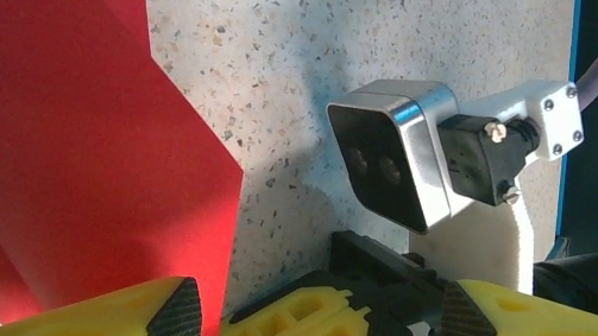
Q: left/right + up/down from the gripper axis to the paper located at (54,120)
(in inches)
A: left 2.3 inches, then up 1.2 inches
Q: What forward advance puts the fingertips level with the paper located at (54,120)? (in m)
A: 0.022 metres
